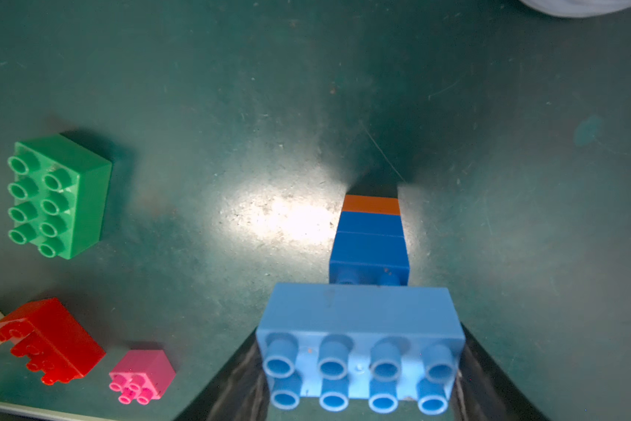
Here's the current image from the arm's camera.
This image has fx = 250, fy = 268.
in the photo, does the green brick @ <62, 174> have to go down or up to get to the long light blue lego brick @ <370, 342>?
down
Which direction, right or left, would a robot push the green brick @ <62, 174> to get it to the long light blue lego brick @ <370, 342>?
right
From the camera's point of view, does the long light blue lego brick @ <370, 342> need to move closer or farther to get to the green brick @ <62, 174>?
farther
